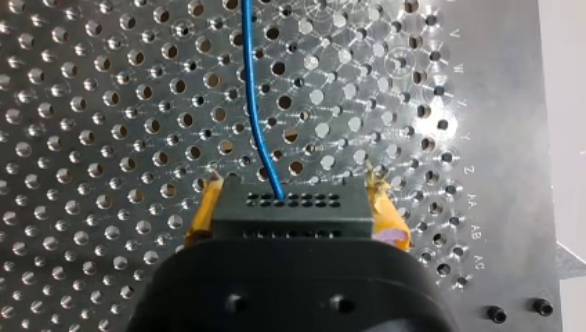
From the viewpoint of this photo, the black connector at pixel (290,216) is 104 mm away.
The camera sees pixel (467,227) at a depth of 258 mm.
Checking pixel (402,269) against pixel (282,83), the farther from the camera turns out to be pixel (282,83).
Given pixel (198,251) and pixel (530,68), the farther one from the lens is pixel (530,68).
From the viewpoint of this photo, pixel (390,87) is 243 mm away.
